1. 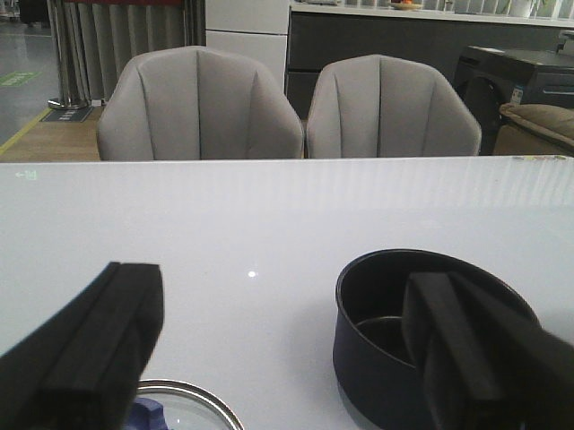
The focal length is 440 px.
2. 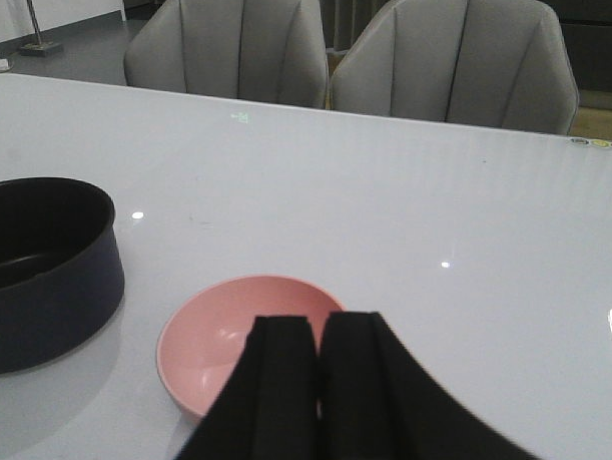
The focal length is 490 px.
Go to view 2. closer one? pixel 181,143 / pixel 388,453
pixel 388,453
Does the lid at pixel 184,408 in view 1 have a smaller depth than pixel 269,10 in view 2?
yes
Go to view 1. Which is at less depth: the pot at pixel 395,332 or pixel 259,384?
pixel 259,384
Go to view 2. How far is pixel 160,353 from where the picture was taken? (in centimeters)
33.2 cm
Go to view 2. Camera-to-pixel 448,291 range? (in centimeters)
46.1 cm
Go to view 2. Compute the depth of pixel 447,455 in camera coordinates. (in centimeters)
6.9 cm
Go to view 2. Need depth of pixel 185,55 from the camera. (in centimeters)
112.0 cm
